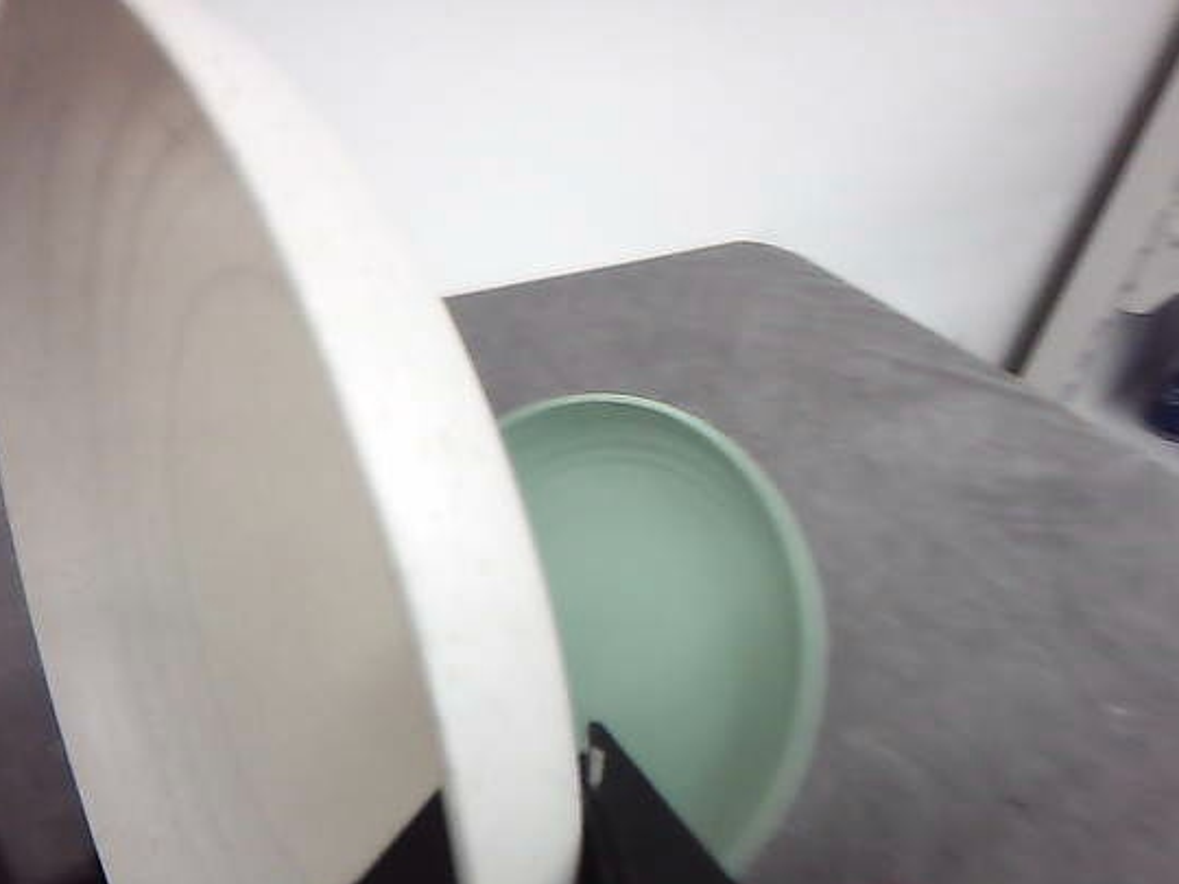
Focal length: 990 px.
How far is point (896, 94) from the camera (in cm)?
94.1
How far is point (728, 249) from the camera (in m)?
0.978
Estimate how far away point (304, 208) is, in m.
0.078
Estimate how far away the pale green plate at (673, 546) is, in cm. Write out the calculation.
Actual size ≈ 17.1 cm
Opposite edges: (632, 399), (752, 857)
Size in the image = √((752 − 632)² + (857 − 399)²) = 473 px
Depth = focal length × actual size / size in the image = 990 × 17.1 / 473 = 35.8 cm
